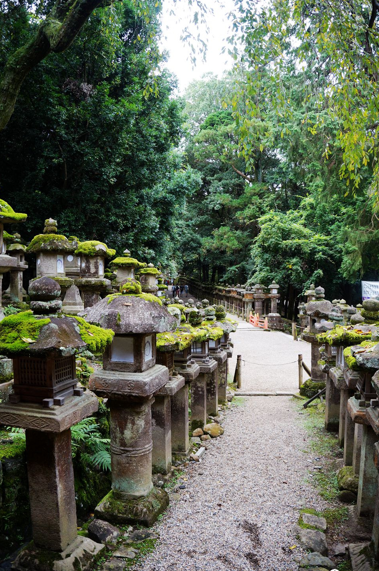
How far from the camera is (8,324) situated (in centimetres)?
303

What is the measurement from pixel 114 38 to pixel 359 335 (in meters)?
8.07

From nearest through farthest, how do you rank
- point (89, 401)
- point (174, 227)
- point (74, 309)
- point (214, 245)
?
point (89, 401) < point (74, 309) < point (174, 227) < point (214, 245)

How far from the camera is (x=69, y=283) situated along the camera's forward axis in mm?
9233

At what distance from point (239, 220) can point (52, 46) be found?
69.5ft

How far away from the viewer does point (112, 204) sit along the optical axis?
47.6ft

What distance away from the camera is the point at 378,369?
2.88 meters

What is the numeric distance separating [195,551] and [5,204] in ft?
20.0

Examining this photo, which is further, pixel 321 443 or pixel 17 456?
pixel 321 443

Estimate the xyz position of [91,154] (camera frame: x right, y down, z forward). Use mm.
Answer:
(-3424, -4568, 13110)

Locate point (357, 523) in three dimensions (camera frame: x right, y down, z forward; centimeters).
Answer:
(179, 255, 403)

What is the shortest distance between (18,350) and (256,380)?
31.2 feet

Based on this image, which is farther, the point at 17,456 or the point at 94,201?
the point at 94,201

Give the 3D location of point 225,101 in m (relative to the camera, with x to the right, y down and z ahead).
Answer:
(0.41, -2.12, 4.30)

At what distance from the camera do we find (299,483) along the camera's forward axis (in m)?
5.31

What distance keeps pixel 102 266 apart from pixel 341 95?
772 centimetres

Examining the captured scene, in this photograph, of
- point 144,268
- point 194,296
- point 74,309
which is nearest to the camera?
point 74,309

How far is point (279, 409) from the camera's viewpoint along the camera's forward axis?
347 inches

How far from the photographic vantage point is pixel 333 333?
231 inches

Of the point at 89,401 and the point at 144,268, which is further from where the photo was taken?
the point at 144,268

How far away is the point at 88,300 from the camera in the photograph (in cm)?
1042

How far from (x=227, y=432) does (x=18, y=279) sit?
292 inches

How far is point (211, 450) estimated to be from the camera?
253 inches
